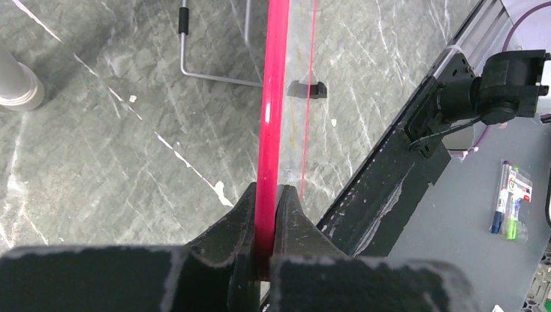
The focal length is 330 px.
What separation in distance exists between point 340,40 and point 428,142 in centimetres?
21.3

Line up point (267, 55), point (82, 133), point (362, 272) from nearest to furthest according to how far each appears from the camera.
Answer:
point (362, 272) < point (267, 55) < point (82, 133)

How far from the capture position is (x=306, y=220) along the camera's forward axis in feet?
0.324

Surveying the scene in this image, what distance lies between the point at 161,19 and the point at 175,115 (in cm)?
10.0

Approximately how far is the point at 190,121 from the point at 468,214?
0.501 m

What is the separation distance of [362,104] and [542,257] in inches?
23.60

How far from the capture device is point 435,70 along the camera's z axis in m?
0.526

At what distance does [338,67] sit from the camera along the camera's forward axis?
1.430ft

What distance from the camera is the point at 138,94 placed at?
322 millimetres

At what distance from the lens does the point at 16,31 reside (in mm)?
280

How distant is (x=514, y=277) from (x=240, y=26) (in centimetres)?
70.1

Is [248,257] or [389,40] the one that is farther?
[389,40]

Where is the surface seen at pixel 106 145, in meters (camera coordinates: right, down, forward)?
(-0.159, -0.010, 0.309)

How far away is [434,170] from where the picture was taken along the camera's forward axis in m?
0.516

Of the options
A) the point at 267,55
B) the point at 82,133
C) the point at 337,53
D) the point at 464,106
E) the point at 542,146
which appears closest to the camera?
the point at 267,55

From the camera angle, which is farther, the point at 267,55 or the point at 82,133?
the point at 82,133

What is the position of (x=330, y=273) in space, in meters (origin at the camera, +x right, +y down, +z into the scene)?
(0.006, 0.012, 0.033)

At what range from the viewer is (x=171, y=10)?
33.8cm

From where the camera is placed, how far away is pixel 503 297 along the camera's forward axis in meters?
0.611

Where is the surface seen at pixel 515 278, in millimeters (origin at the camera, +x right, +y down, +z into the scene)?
(483, 247, 631)

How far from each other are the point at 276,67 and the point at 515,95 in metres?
0.426

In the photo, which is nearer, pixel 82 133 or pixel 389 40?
pixel 82 133

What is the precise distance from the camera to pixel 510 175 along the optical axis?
0.609 metres
